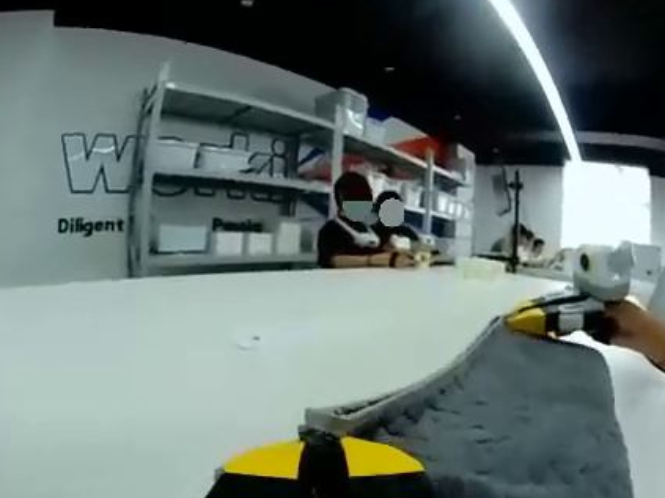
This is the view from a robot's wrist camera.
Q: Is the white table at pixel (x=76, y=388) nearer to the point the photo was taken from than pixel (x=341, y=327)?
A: yes
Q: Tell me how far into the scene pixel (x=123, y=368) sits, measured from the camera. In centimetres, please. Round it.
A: approx. 27 cm
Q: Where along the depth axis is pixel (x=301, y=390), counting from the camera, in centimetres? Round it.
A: approx. 27 cm
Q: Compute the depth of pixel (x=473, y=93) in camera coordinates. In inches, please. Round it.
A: approx. 143 in
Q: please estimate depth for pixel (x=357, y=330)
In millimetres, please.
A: approx. 477 mm
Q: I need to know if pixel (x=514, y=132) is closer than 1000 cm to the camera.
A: yes
